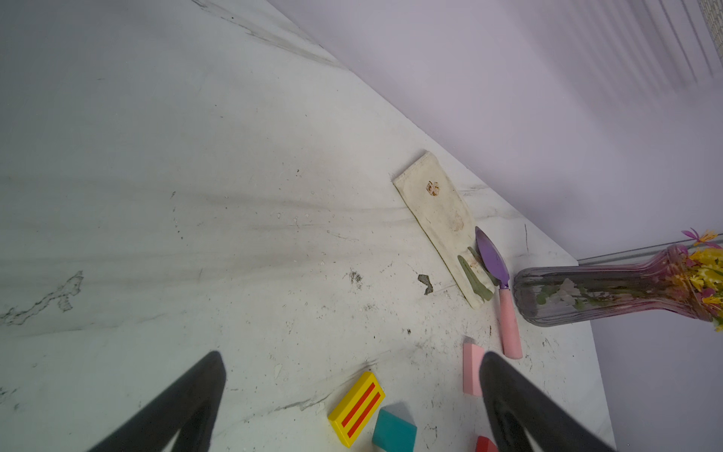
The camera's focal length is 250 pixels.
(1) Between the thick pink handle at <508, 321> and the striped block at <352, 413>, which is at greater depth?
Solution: thick pink handle
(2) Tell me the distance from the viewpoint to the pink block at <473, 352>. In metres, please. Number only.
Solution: 0.365
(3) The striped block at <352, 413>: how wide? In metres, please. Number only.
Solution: 0.033
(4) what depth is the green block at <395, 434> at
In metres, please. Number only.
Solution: 0.263
